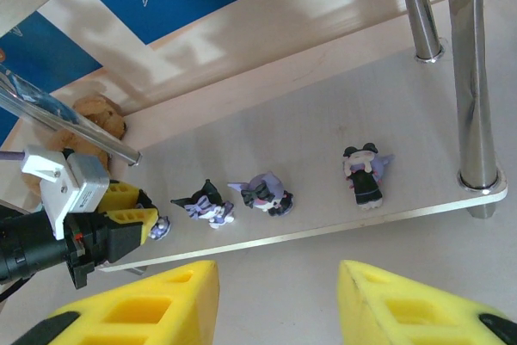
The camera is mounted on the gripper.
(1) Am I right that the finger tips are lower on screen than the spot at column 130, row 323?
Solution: no
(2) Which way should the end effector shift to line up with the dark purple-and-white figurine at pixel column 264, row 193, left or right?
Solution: left
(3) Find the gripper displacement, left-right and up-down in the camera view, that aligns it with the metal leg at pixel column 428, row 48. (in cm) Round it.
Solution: right by 16 and up by 1
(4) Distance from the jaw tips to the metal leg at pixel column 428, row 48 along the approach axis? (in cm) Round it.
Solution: 30
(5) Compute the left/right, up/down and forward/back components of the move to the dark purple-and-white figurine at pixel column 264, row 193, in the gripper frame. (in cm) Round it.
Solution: left by 1, down by 10 and forward by 20
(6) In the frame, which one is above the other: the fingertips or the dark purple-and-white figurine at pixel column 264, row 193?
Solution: the dark purple-and-white figurine at pixel column 264, row 193
